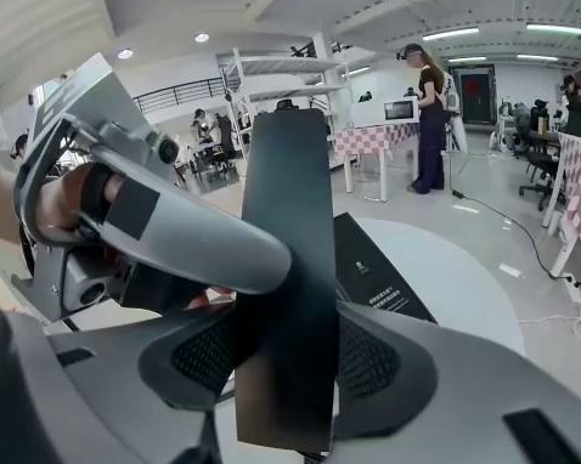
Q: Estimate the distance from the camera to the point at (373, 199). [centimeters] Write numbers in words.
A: One hundred eighty-nine centimetres.
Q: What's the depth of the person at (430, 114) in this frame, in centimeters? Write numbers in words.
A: One hundred thirty-two centimetres.
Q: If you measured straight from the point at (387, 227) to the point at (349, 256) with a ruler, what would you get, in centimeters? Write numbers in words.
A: Twenty-two centimetres.
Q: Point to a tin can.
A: No tin can in this image.
